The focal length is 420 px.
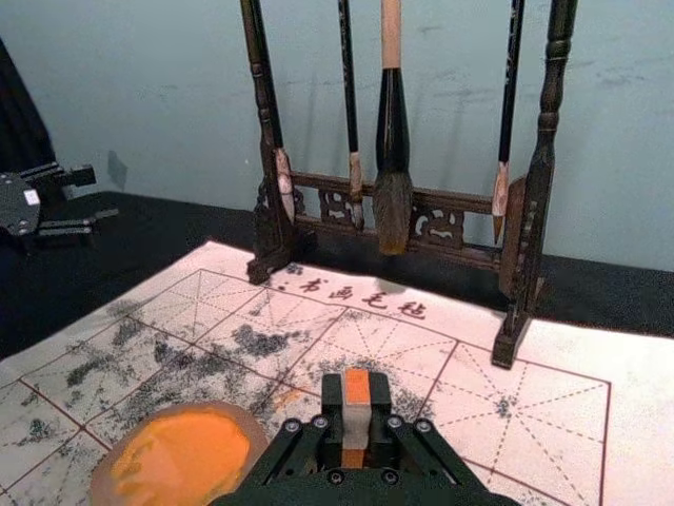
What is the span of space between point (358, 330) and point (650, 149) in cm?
28.7

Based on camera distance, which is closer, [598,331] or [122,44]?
[598,331]

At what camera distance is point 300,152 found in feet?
1.750

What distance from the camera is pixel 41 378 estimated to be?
0.336 meters

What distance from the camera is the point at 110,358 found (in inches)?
13.84

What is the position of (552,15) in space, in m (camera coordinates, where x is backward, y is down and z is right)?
(-0.229, -0.133, 0.122)

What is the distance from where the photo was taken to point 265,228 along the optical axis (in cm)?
43.1

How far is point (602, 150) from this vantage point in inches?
14.24

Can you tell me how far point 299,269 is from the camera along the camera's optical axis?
45.0cm

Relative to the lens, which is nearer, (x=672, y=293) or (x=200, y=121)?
(x=672, y=293)

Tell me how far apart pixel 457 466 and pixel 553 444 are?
16.0 cm

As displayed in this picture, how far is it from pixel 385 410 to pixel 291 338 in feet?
0.699

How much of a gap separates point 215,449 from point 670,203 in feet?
1.338

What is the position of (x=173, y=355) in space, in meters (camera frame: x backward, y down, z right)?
(-0.345, 0.086, -0.135)

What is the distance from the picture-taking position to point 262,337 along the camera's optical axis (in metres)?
0.355

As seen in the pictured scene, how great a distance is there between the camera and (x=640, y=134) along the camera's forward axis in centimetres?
34.3

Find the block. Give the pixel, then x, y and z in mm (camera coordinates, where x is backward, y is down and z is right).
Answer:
[358, 388], at (-148, 48, 9)
